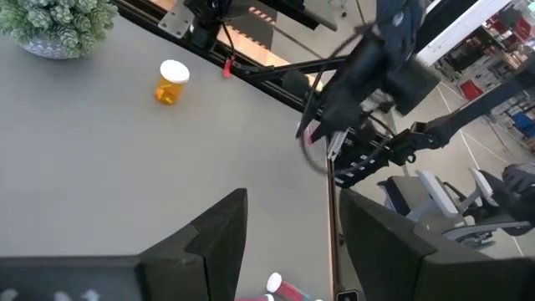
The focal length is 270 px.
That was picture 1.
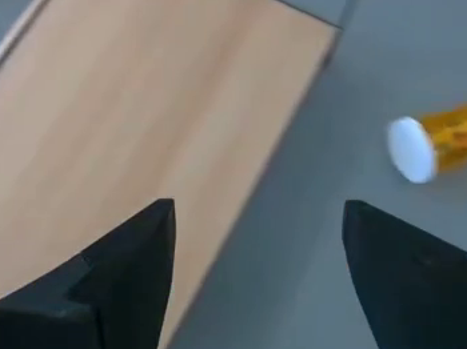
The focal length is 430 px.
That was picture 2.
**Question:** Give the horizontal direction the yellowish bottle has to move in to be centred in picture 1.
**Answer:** Right

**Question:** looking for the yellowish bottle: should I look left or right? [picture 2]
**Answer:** Right

